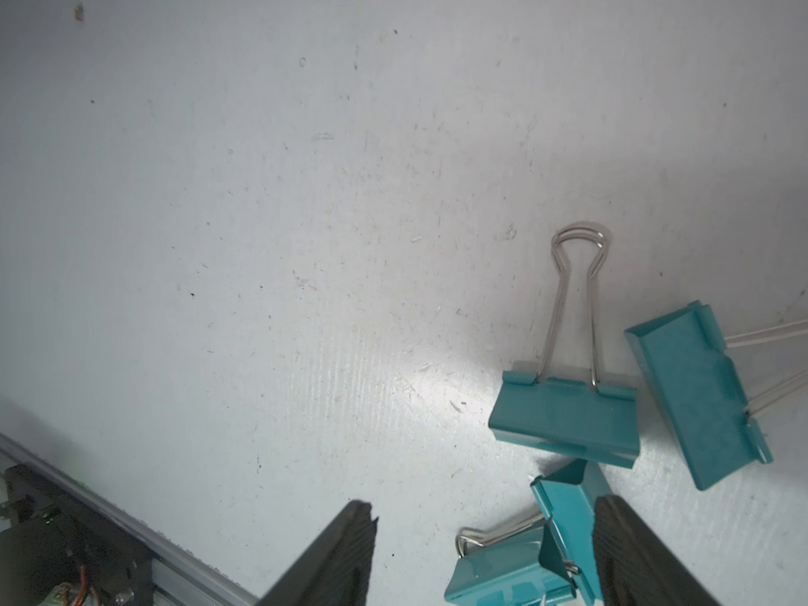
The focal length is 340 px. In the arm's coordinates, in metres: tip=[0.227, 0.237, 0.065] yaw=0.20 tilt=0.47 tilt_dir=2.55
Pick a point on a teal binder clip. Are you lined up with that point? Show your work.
Teal binder clip: pixel (576, 419)
Spot straight below the gripper: (501, 427)
Gap right in the picture ≈ 0.028 m
Gap up in the picture ≈ 0.015 m
Picture right, in the arm's axes = (cos(yaw), sin(yaw)) = (cos(0.20), sin(0.20)) = (0.980, 0.199)
Picture up, in the arm's axes = (-sin(yaw), cos(yaw)) = (-0.199, 0.980)
Move = gap right * picture right + gap up * picture up = 0.028 * (0.980, 0.199) + 0.015 * (-0.199, 0.980) = (0.024, 0.020) m
Target = tip + move = (0.227, 0.237) + (0.024, 0.020) = (0.251, 0.257) m
Distance to move = sqrt(0.024^2 + 0.020^2) = 0.031 m
Lined up (within 0.02 m)? 0.031 >= 0.02, so no
